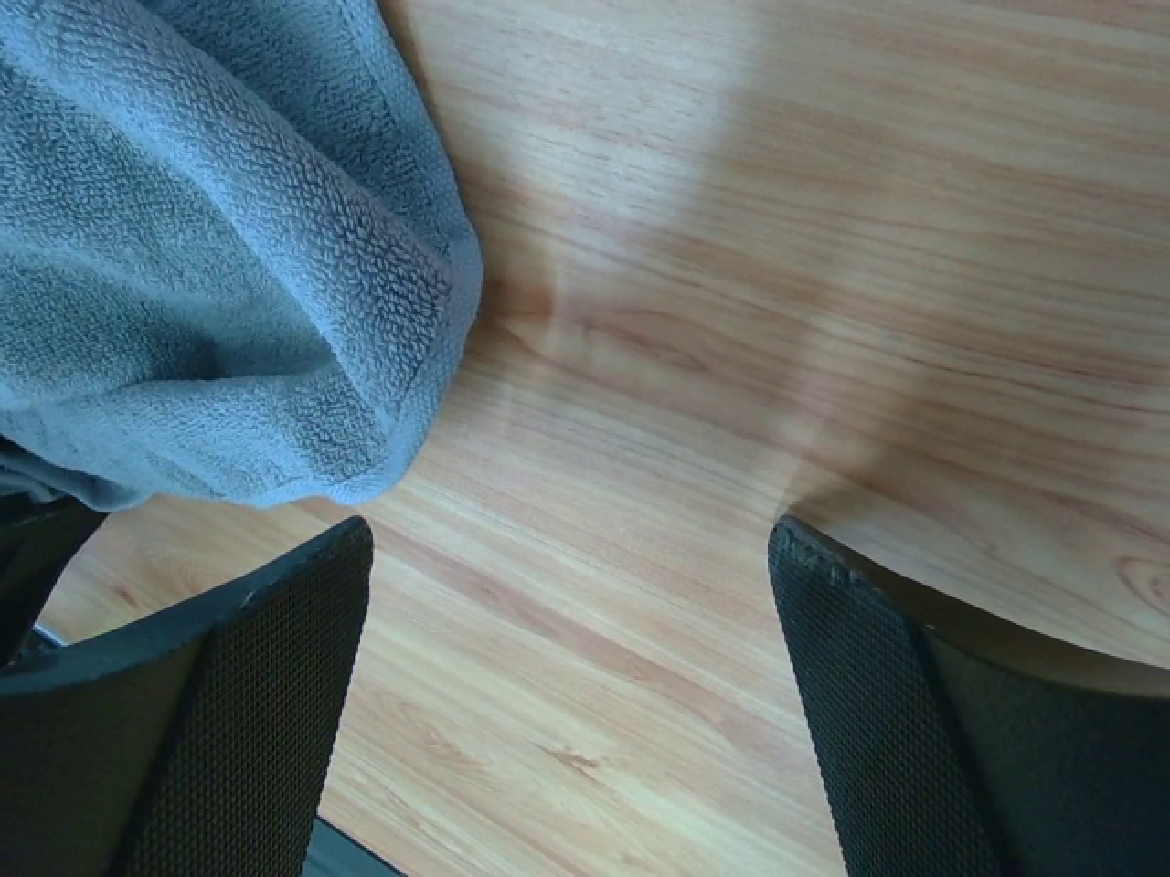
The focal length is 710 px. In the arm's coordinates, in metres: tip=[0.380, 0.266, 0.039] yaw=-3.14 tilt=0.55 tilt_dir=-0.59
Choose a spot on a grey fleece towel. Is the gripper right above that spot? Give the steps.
Grey fleece towel: at (180, 373)
Going straight down, the gripper lands at: (610, 483)
Error right in the image ≈ -0.123 m
Error up in the image ≈ 0.007 m
Image right, in the arm's axes = (cos(yaw), sin(yaw)) = (cos(-3.14), sin(-3.14)) = (-1.000, -0.002)
Image up, in the arm's axes = (-sin(yaw), cos(yaw)) = (0.002, -1.000)
Move = error right * image right + error up * image up = -0.123 * (-1.000, -0.002) + 0.007 * (0.002, -1.000) = (0.123, -0.007) m
Target = tip + move = (0.380, 0.266) + (0.123, -0.007) = (0.503, 0.259) m
Distance to move = sqrt(0.123^2 + (-0.007)^2) = 0.123 m
Lined up (within 0.02 m)? 0.123 >= 0.02, so no
